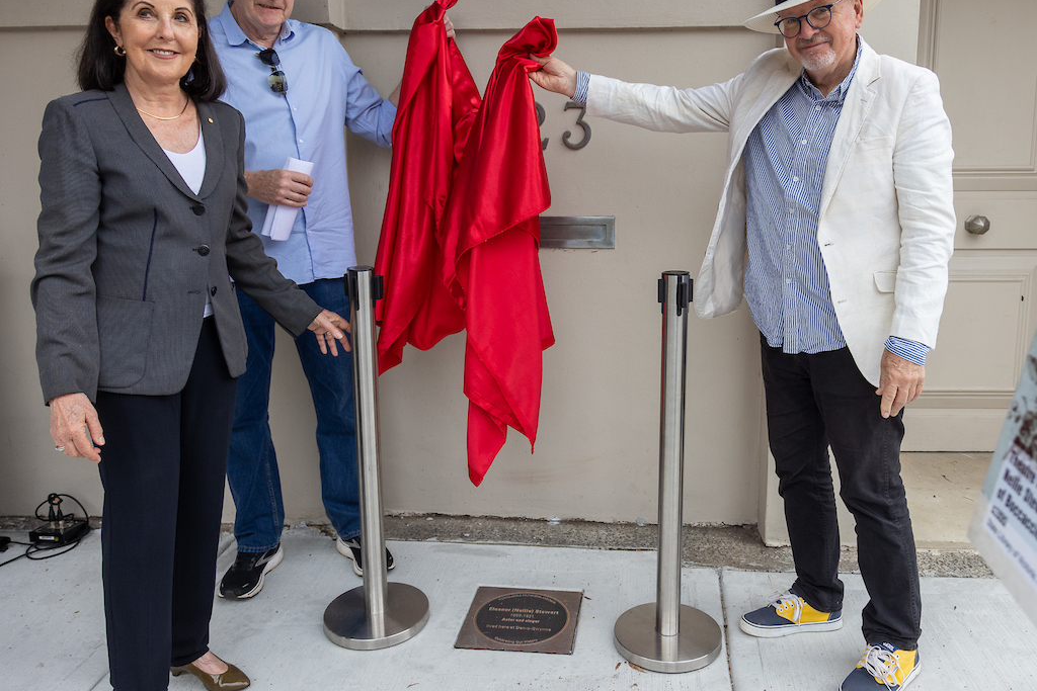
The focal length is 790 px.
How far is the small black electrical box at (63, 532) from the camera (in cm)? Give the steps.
Edges: (29, 536), (89, 527)
Real size ≈ 24.3 cm
Apparent size = √((89 − 29)² + (536 − 527)²) = 61 px
Depth = focal length × real size / apparent size = 790 × 24.3 / 61 = 314.7 cm
